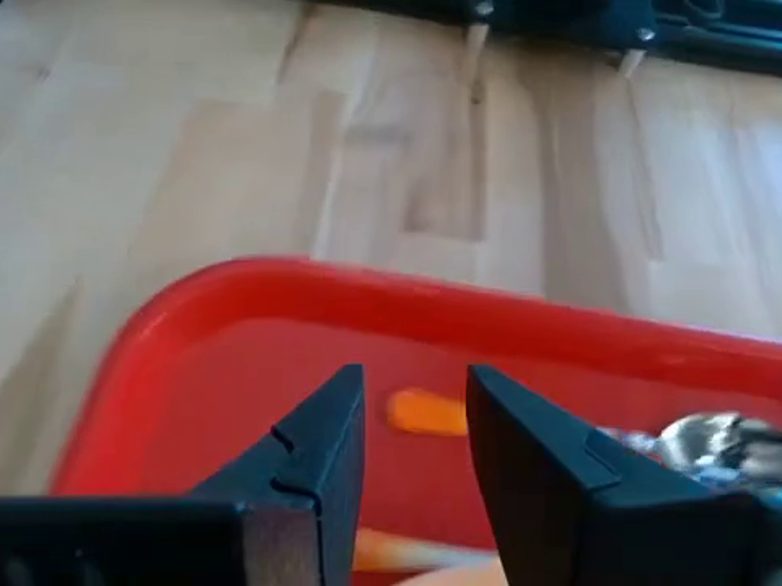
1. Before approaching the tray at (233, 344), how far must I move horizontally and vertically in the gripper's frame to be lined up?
Left 72 millimetres, down 49 millimetres
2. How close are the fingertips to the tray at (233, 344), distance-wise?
Approximately 148 millimetres
